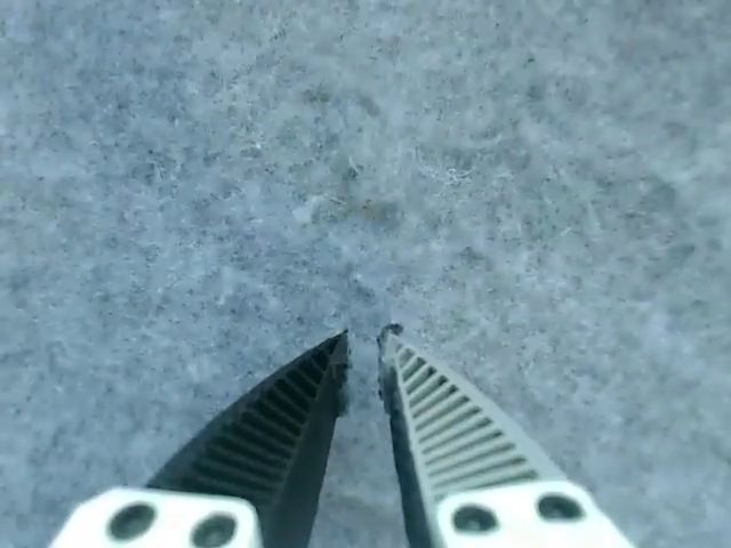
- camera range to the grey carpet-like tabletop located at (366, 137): 138 mm.
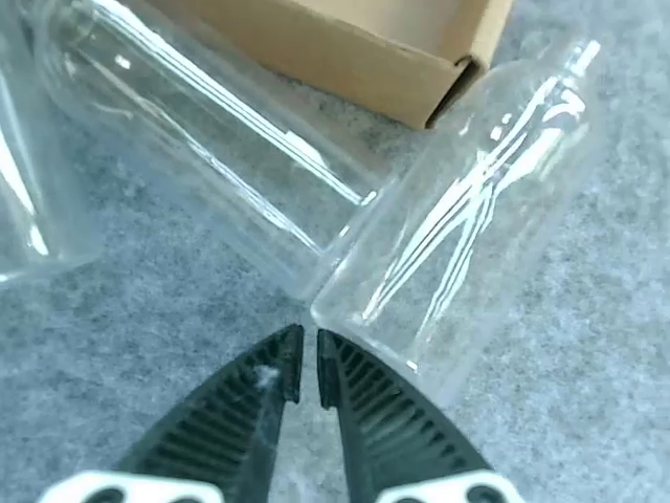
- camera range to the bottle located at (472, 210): 150 mm.
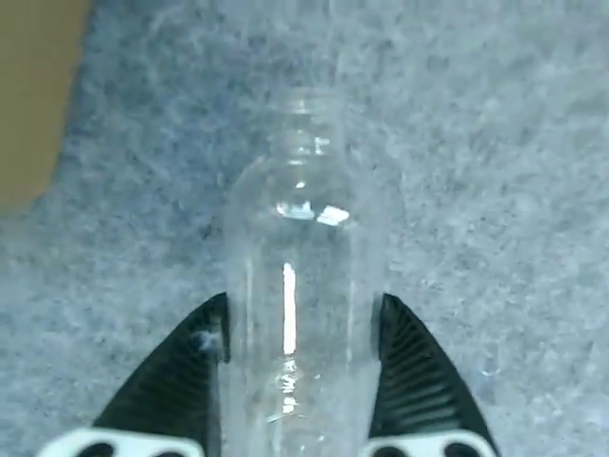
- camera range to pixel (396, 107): 117 mm.
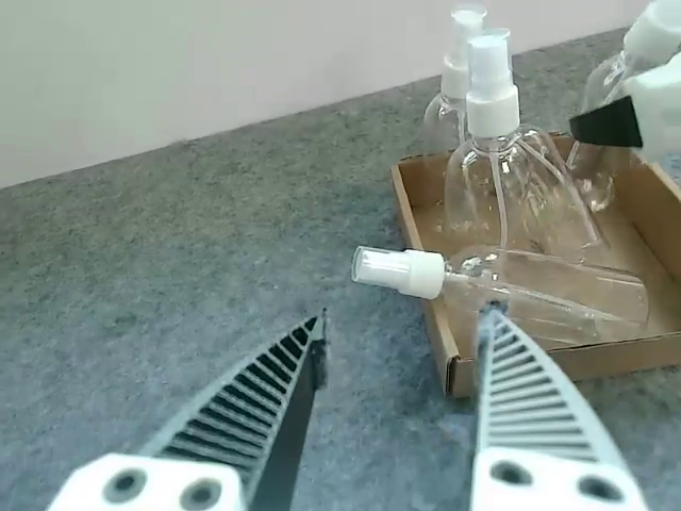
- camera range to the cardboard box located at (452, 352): 220 mm.
